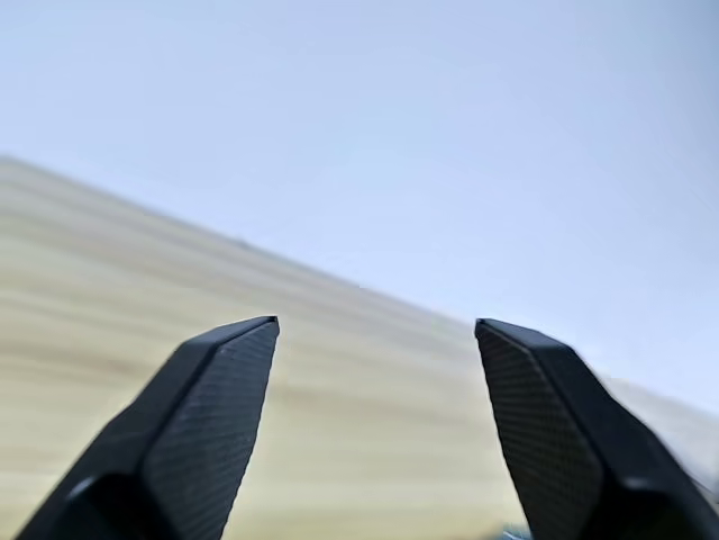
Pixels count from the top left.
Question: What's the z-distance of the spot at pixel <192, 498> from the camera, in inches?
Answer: 2 inches.

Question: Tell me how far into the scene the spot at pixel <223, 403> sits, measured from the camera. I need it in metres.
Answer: 0.07 metres.

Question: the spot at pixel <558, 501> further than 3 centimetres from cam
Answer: Yes.

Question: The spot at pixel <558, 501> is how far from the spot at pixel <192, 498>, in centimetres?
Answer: 6 centimetres.

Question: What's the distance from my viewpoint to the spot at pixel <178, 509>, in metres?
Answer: 0.05 metres.

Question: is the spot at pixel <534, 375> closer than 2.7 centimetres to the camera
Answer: No.

